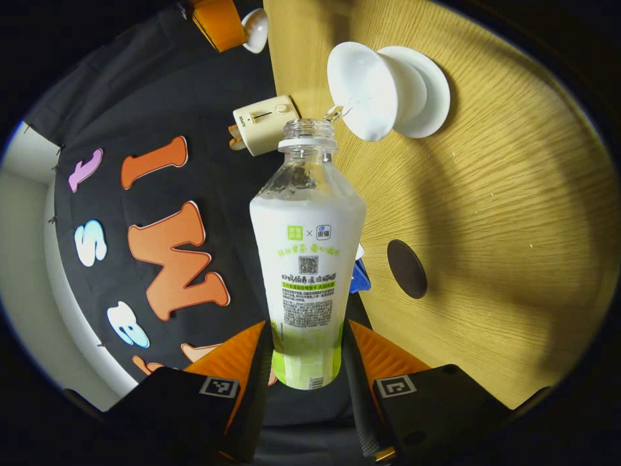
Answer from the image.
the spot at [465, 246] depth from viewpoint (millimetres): 157
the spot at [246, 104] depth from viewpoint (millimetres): 517
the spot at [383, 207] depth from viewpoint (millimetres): 295
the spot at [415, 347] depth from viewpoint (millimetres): 325
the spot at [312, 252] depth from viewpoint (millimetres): 90
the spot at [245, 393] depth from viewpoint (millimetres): 60
